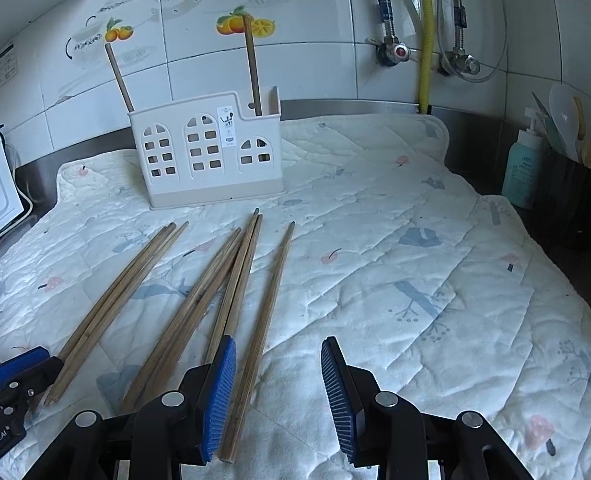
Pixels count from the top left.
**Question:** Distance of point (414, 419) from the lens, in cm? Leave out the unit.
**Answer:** 6.4

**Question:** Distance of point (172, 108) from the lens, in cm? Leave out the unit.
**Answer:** 31.3

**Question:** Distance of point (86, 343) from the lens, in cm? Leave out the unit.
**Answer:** 17.5

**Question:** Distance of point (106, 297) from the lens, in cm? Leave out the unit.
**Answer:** 22.0

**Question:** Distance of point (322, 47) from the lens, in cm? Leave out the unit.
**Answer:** 43.5

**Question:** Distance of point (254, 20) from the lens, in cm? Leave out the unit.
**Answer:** 40.7

